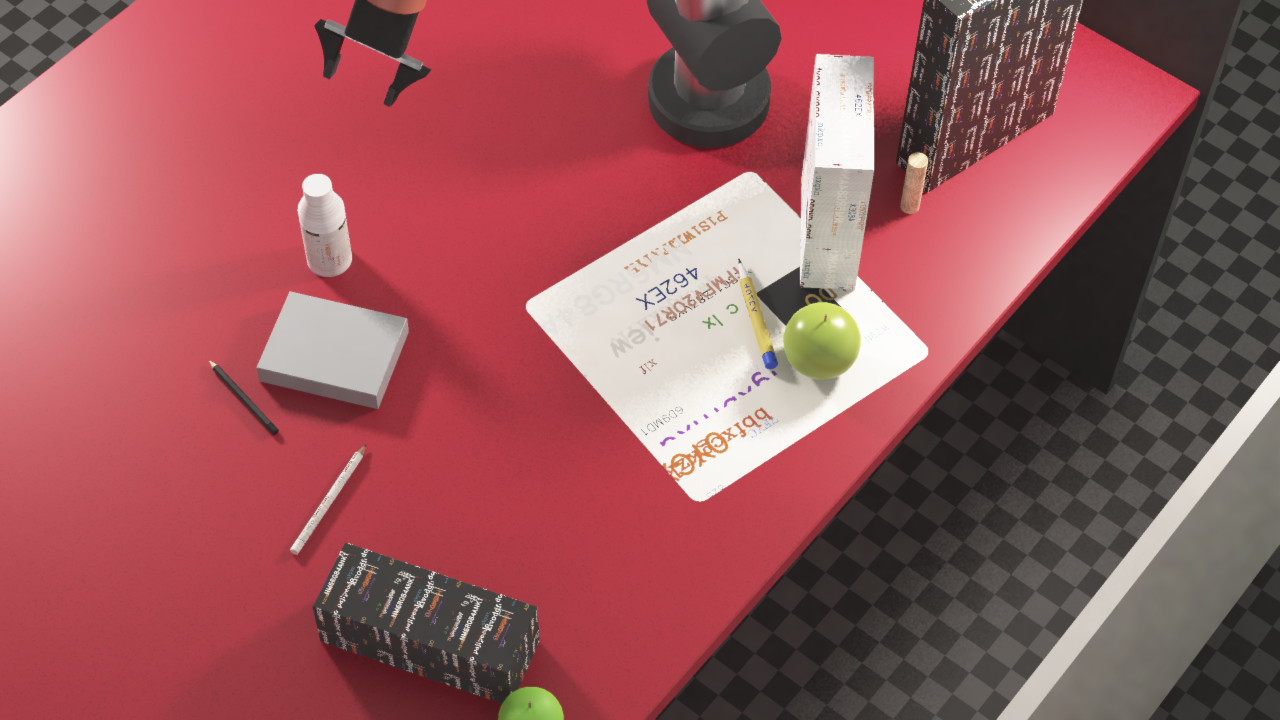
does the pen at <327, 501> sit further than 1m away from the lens yes
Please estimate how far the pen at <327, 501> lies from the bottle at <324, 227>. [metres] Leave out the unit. 0.30
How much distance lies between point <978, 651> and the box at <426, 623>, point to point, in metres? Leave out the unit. 1.00
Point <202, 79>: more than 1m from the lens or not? yes
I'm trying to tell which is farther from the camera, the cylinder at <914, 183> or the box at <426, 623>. cylinder
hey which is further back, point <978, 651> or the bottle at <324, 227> point <978, 651>
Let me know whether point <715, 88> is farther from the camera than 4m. no
